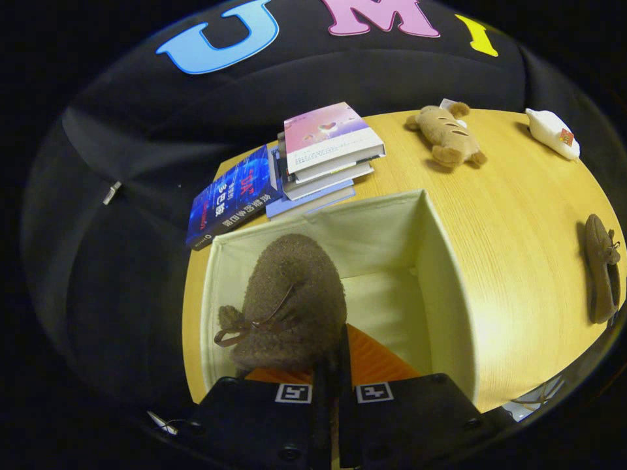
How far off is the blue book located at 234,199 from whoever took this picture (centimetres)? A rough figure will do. 40
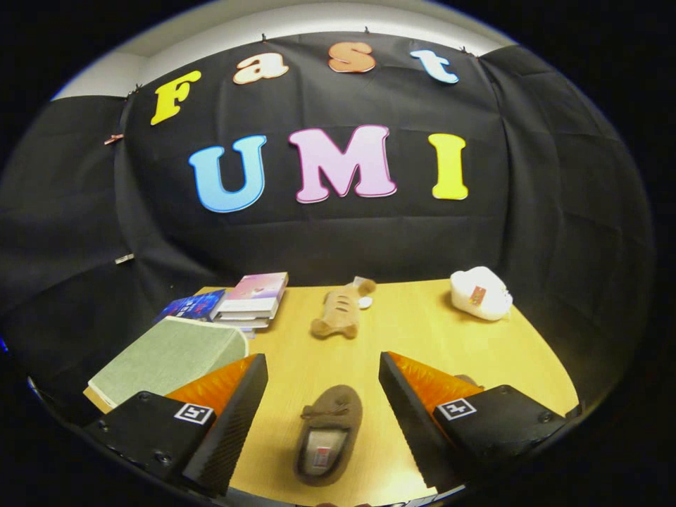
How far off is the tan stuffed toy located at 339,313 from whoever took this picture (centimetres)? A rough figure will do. 55
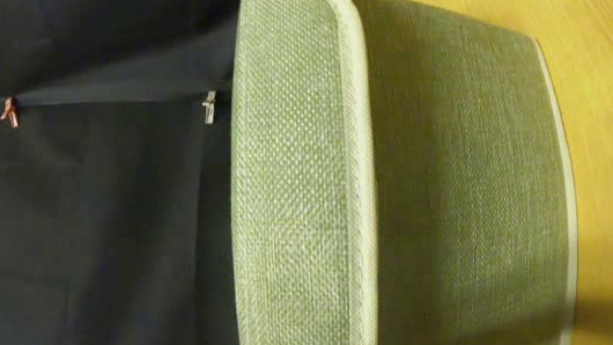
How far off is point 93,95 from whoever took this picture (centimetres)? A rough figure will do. 108
